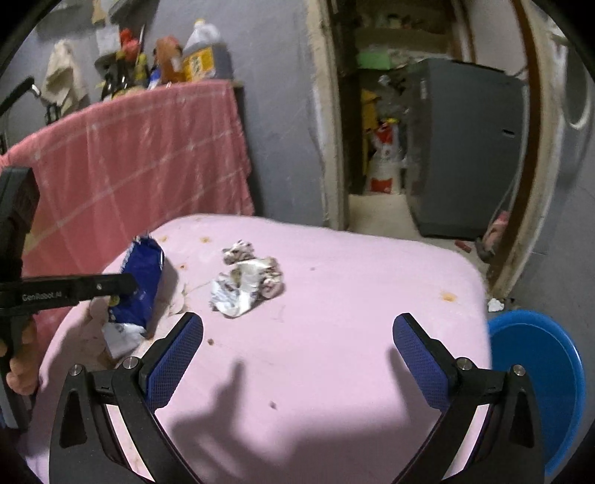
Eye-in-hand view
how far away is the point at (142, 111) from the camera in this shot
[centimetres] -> About 27.8 cm.
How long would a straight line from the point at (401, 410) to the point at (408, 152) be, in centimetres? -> About 140.1 cm.
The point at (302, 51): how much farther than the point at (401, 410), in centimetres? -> About 33.0 cm.
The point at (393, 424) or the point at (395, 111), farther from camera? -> The point at (395, 111).
